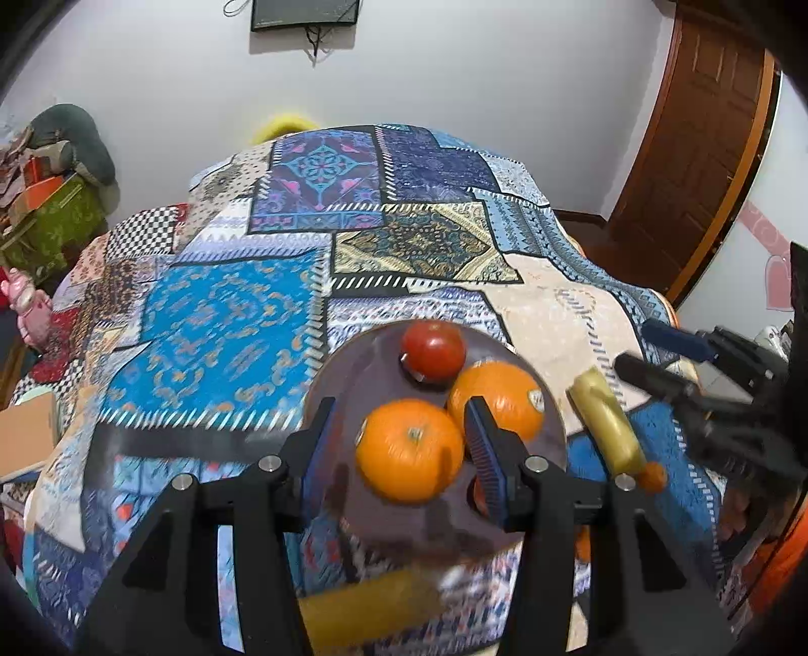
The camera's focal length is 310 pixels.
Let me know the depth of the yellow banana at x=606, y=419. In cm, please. 21.4
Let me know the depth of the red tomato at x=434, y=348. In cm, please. 22.0
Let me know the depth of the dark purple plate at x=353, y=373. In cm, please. 22.5
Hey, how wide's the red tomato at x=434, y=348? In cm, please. 4.9
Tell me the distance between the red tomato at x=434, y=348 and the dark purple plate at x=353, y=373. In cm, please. 6.2
